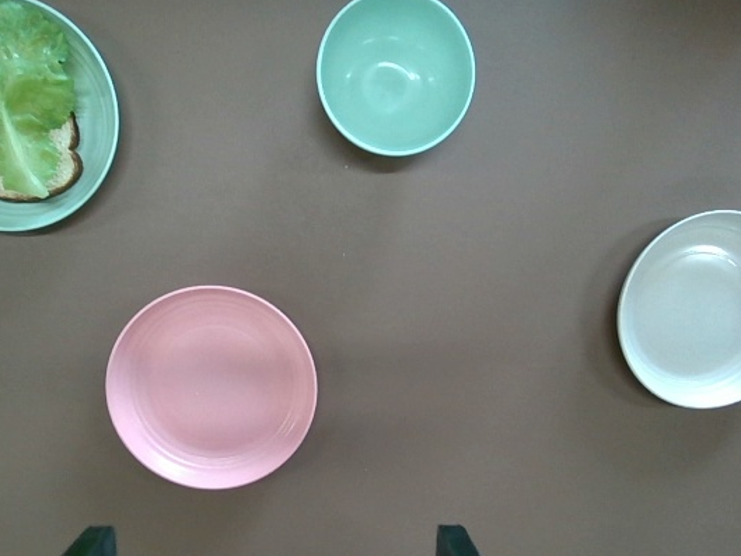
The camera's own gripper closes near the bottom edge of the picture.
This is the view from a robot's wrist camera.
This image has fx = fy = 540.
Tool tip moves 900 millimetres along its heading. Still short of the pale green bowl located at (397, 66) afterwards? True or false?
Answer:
False.
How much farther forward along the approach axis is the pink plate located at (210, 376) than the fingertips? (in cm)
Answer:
Close to 37.1 centimetres.
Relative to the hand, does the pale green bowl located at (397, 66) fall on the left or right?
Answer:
right
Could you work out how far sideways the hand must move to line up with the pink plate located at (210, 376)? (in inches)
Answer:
It's 3.6 inches left.
